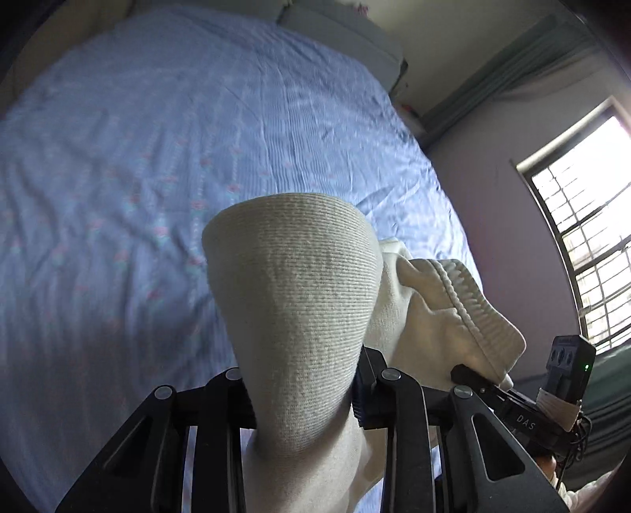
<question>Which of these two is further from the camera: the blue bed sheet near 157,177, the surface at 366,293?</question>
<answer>the blue bed sheet near 157,177</answer>
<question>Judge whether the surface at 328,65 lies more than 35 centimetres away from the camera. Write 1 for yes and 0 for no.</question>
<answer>1</answer>
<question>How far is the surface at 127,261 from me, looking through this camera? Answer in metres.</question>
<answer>0.235 metres</answer>
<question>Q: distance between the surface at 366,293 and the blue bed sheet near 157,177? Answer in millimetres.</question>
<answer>361 millimetres</answer>
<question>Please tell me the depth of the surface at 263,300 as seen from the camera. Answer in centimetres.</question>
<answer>6.6 centimetres</answer>
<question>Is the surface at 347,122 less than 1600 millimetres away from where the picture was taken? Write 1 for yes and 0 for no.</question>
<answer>1</answer>
